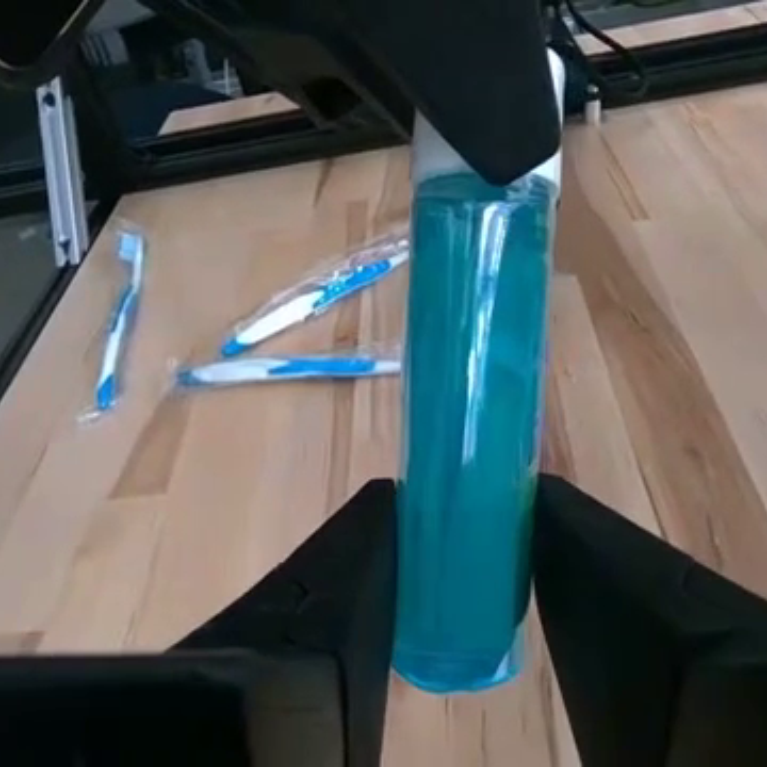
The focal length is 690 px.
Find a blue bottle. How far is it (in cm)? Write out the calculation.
Position in the image: (480, 222)
Endpoints: (461, 690), (485, 182)
Size in the image = √((485 − 461)² + (690 − 182)²) = 509 px
Real size ≈ 6.7 cm
Distance from the camera = focal length × real size / size in the image = 690 × 6.7 / 509 = 9.1 cm
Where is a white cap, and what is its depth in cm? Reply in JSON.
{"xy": [437, 160], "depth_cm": 9.4}
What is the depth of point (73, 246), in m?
0.540
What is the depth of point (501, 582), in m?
0.090
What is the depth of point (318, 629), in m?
0.061
